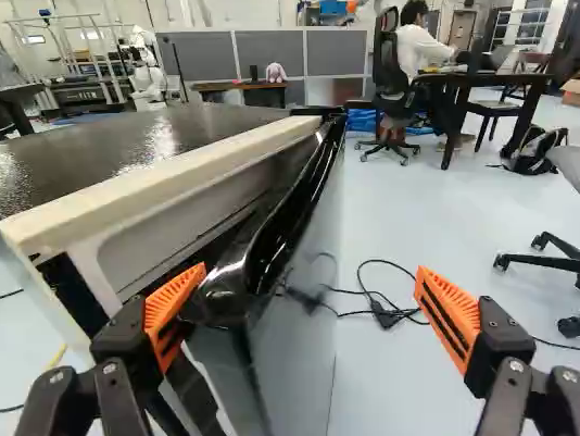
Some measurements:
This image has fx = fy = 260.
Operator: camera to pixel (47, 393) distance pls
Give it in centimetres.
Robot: Around 10.1 cm
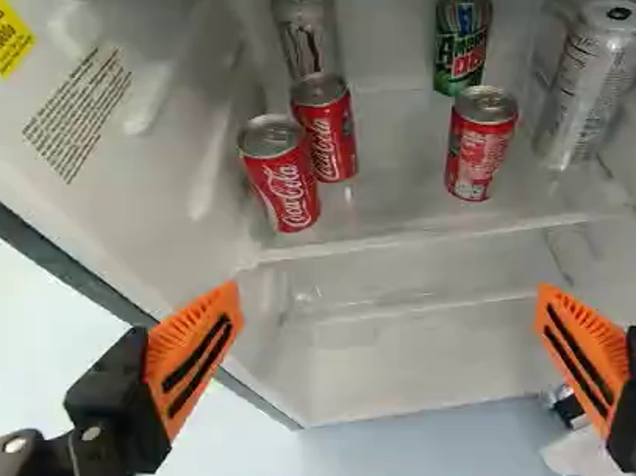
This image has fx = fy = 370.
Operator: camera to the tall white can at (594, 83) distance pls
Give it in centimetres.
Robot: Around 27.3 cm
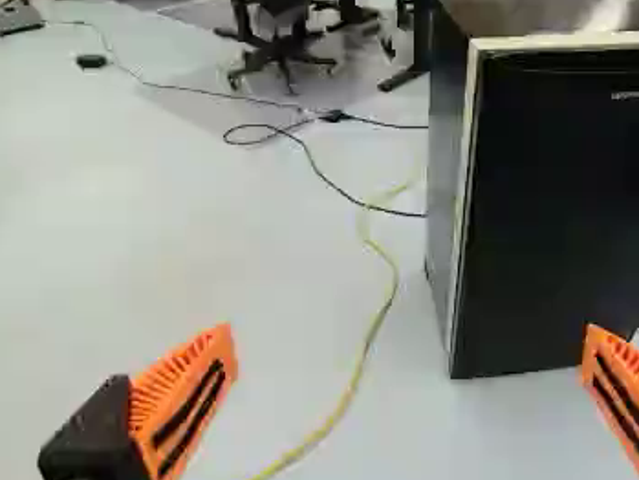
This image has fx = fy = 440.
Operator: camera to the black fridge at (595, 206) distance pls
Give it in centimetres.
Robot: Around 70.0 cm
